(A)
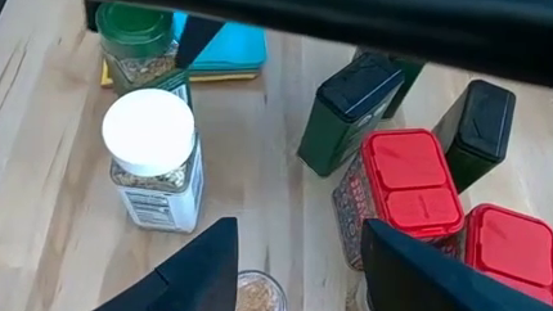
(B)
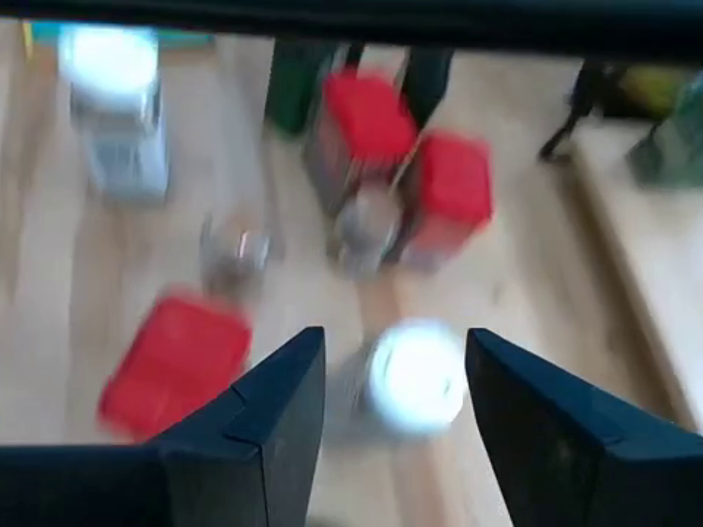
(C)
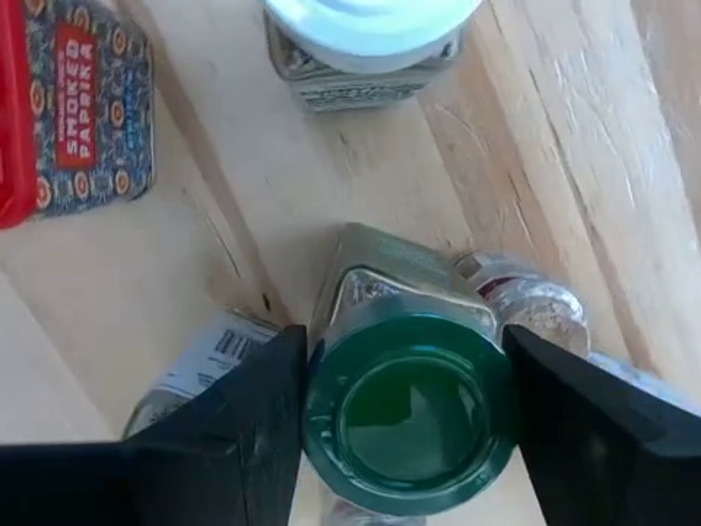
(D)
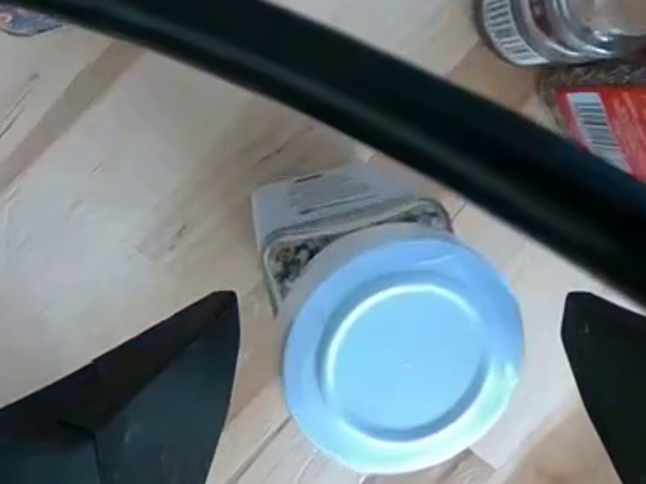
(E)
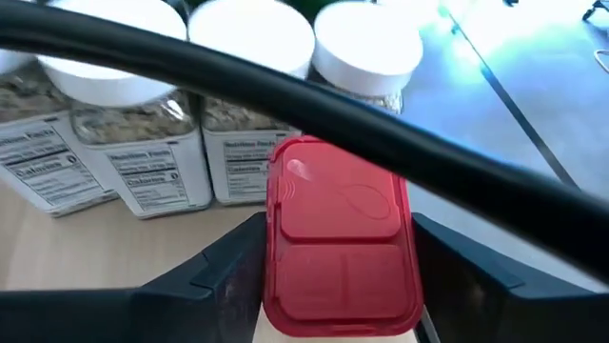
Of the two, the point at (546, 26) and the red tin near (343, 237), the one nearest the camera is the red tin near (343, 237).
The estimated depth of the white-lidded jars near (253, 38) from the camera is 10.5 cm.
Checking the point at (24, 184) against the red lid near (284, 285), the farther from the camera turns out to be the point at (24, 184).
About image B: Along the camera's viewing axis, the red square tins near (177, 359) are 20.6 cm out.
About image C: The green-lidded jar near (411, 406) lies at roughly 9.0 cm from the camera.
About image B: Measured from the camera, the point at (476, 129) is 43.3 cm away.
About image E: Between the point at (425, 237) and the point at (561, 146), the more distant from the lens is the point at (561, 146).
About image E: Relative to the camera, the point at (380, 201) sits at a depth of 9.9 cm.
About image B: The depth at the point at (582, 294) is 38.6 cm.
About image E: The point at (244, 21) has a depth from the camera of 10.9 cm.
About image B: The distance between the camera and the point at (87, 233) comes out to 30.2 cm.
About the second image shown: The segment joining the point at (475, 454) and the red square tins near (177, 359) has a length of 20.5 cm.
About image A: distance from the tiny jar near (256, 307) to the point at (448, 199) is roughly 12.0 cm
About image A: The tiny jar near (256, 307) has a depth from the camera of 21.5 cm.
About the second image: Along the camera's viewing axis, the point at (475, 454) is 30.9 cm out.
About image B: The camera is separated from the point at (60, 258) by 29.1 cm.
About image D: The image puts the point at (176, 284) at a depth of 20.0 cm.
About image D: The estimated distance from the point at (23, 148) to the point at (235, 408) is 11.6 cm.
